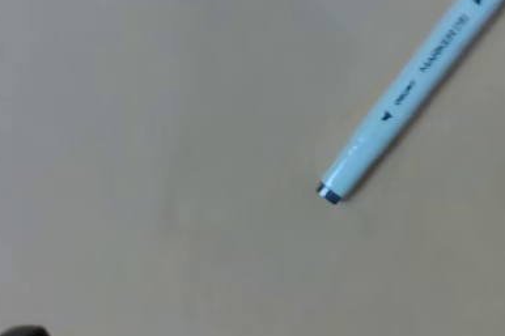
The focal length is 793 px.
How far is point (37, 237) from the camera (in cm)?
37.2
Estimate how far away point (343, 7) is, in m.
0.346
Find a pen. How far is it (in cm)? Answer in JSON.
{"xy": [438, 54], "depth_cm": 33.1}
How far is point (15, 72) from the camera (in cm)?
36.7
